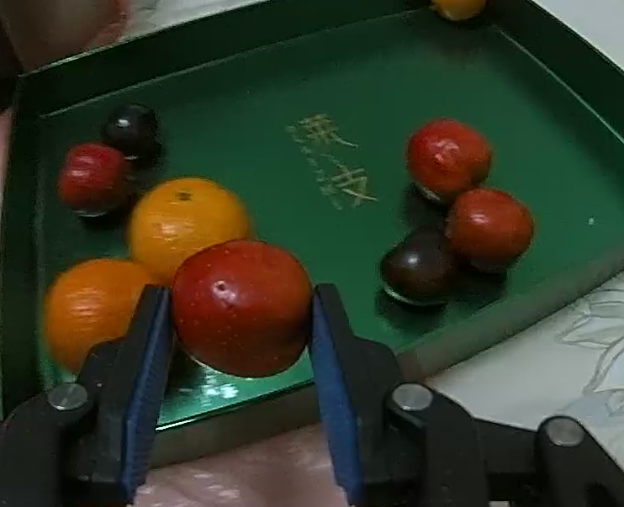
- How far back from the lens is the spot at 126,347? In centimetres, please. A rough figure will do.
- 10 centimetres, roughly.
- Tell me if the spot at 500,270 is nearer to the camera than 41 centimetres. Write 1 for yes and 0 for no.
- 1
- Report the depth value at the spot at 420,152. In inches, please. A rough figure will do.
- I'd say 8 inches.
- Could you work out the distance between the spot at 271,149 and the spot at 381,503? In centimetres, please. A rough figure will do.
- It comes to 19 centimetres.
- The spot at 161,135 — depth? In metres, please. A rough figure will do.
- Approximately 0.26 metres.
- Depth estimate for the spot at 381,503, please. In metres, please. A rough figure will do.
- Roughly 0.08 metres from the viewpoint.
